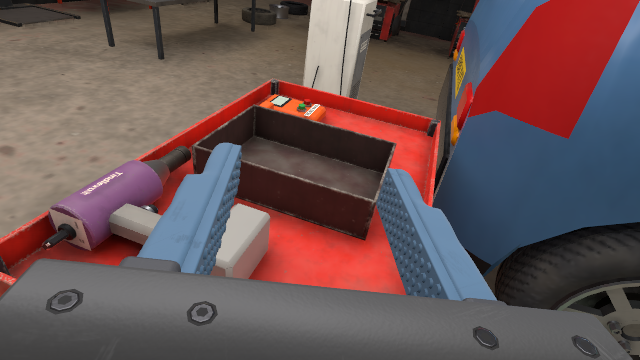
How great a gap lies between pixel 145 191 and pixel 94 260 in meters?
0.11

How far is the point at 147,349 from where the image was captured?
0.162 ft

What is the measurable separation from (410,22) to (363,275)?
757.9 cm

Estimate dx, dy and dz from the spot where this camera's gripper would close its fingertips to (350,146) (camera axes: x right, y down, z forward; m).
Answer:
(0.067, -0.069, 0.572)

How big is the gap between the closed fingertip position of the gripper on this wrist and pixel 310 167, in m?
0.56

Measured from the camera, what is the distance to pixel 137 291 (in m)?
0.06

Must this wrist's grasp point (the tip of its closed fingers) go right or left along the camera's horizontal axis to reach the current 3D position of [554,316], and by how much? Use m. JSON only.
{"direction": "right", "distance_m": 0.052}

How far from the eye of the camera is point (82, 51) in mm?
3493

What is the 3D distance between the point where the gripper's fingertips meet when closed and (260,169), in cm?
41.3

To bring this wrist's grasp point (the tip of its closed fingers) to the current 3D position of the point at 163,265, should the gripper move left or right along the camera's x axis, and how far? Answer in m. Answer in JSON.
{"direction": "left", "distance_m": 0.031}

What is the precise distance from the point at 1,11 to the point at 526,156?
19.272ft

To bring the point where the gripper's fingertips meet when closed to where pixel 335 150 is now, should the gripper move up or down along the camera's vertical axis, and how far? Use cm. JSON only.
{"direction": "up", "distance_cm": 6.2}

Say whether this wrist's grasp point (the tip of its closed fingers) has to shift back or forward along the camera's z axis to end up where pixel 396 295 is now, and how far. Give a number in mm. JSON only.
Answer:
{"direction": "back", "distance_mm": 85}

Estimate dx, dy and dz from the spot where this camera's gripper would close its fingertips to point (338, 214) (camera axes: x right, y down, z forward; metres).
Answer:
(0.033, 0.057, 0.396)

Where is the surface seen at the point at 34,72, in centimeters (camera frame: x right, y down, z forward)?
(-240.6, -90.6, 290.6)

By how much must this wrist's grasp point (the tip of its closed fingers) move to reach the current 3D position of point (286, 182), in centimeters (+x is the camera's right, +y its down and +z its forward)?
(-5.0, 0.6, 39.8)

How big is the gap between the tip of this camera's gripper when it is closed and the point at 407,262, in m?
0.06

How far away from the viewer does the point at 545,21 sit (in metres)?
0.67

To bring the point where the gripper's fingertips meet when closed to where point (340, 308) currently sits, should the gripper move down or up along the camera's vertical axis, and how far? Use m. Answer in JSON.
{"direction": "down", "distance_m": 0.025}

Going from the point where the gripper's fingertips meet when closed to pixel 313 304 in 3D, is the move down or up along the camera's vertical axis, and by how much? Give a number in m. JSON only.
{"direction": "down", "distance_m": 0.024}
